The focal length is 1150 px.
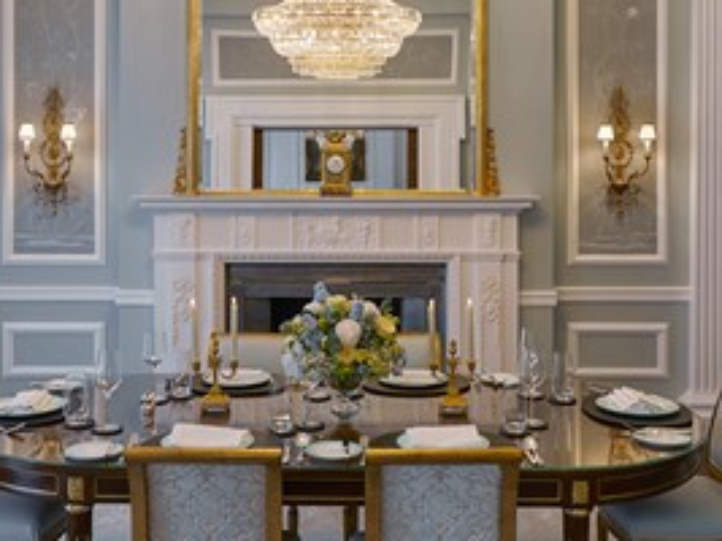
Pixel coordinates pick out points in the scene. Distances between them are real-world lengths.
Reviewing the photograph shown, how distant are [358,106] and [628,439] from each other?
326 centimetres

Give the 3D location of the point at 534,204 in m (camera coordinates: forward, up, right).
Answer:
(6.09, 0.35, 0.91)

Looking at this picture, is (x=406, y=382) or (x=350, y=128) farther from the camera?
(x=350, y=128)

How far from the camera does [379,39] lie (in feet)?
14.3

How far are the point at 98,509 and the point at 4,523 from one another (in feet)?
5.49

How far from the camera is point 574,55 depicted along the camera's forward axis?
244 inches

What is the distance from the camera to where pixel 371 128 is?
6017 millimetres

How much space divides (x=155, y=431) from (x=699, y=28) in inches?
164

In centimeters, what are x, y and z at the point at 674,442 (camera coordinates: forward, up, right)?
(304, -45, 82)

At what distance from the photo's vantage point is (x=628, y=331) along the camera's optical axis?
6301mm

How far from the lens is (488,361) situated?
604 cm

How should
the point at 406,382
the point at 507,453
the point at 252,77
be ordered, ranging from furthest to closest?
the point at 252,77 → the point at 406,382 → the point at 507,453

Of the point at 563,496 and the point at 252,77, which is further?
the point at 252,77

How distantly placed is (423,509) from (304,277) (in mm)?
3496

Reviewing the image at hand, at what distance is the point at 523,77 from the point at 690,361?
1788 millimetres

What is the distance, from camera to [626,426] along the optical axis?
3301 millimetres

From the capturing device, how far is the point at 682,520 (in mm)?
3184

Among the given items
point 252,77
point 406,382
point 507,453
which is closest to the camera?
point 507,453

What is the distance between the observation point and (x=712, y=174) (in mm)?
6166

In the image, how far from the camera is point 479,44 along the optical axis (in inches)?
237

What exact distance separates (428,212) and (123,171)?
1637mm

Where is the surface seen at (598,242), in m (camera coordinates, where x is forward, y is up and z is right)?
(6.26, 0.15, 1.29)
